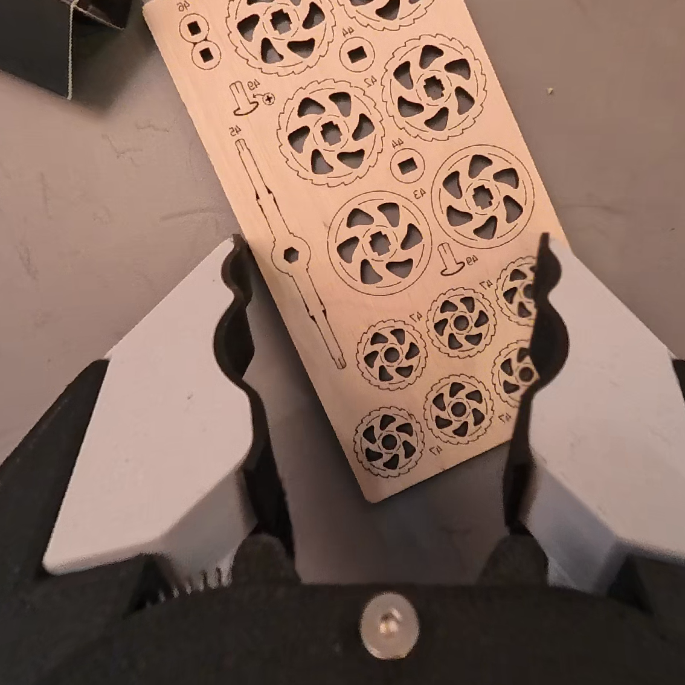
Estimate the true distance between the spot at pixel (602, 137) and the spot at pixel (684, 272). Measure in cm. Use a full sentence. Measured in 3D, the distance from the spot at pixel (602, 137) to the spot at pixel (684, 272) is 5.1 centimetres.
How far does the spot at pixel (148, 664) sit from the spot at pixel (275, 440)? Measure in cm. Use a full sentence. The segment joining the spot at pixel (275, 440) and the spot at pixel (148, 664) has a length of 10.7 centimetres.
I want to know how far the spot at pixel (427, 566) is from the spot at pixel (183, 512). Measure in cm. Use a full sentence. As the crow flies, the spot at pixel (427, 566) to the spot at pixel (183, 512) is 11.5 centimetres.
Who's farther from the camera here, the spot at pixel (148, 664) or the spot at pixel (602, 137)? Use a full sentence. Of the spot at pixel (148, 664) and the spot at pixel (602, 137), the one with the larger depth is the spot at pixel (602, 137).
Let me know the depth of the spot at pixel (427, 566). Measure in cm. Use a full sentence. The spot at pixel (427, 566) is at a depth of 16.2 centimetres.
Which has the lower depth value, the spot at pixel (183, 512) or the spot at pixel (192, 118)? Use a full sentence. From the camera's viewpoint, the closer of the spot at pixel (183, 512) and the spot at pixel (192, 118) is the spot at pixel (183, 512).
What distance separates the spot at pixel (684, 272) from the camera? Measure in cm. Use a full sentence. The spot at pixel (684, 272) sits 14.4 centimetres from the camera.
What distance is the spot at pixel (275, 440) from the camera at? Measure in cm. Use a full sentence. Relative to the camera, the spot at pixel (275, 440) sits at a depth of 15.9 centimetres.
